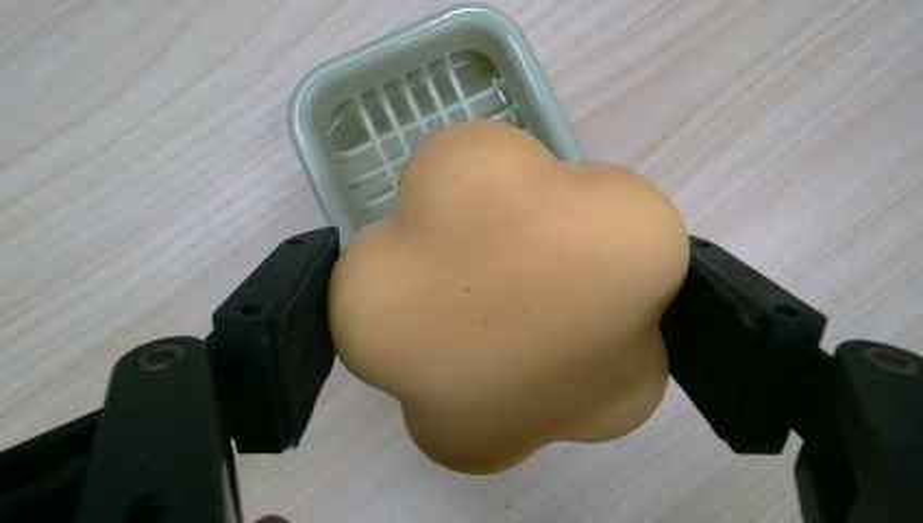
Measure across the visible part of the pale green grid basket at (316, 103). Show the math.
Real size ≈ 8.6 cm
Edges: (306, 169), (544, 71)
Size in pixels = √((544 − 306)² + (169 − 71)²) = 257 px
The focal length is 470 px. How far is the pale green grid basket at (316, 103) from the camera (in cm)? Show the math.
Distance from the camera = focal length × real size ÷ size in pixels = 470 × 8.6 ÷ 257 = 15.7 cm
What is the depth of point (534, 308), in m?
0.077
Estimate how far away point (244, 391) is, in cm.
7.1
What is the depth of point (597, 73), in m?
0.190
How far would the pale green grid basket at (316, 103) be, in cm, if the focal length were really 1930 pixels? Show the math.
Distance from the camera = focal length × real size ÷ size in pixels = 1930 × 8.6 ÷ 257 = 64.6 cm
